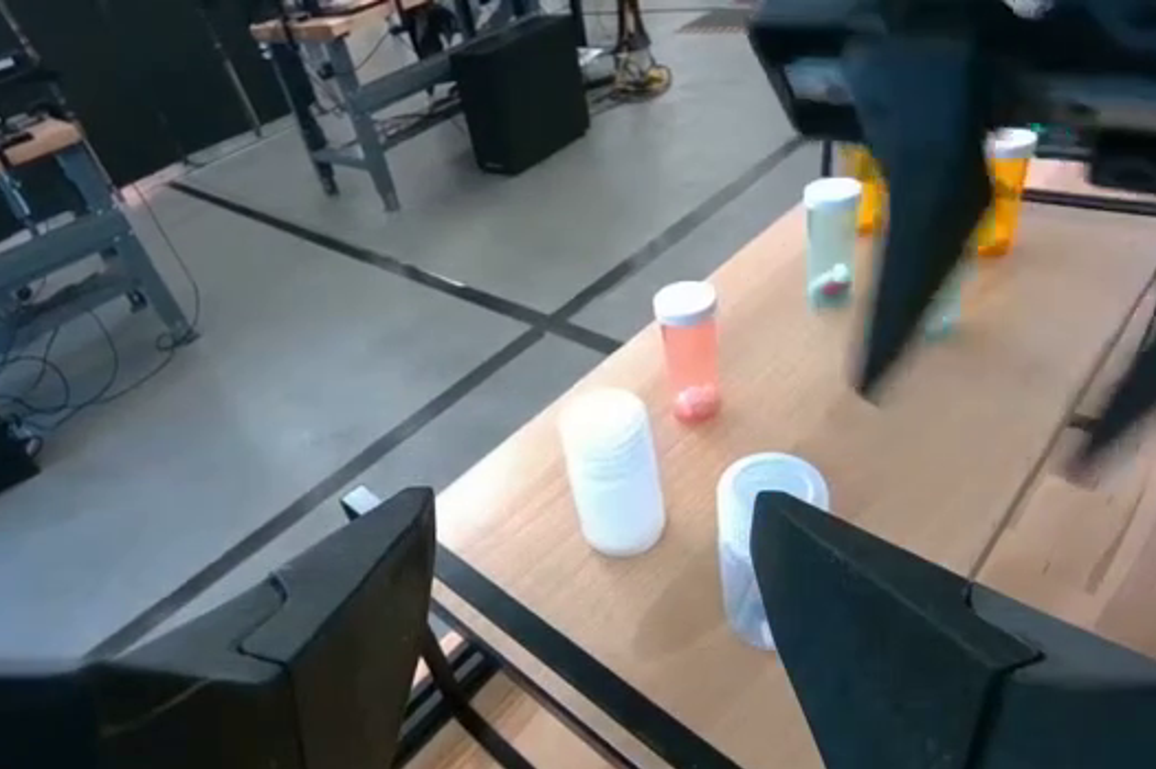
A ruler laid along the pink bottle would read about 65 mm.
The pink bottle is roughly 23 mm across.
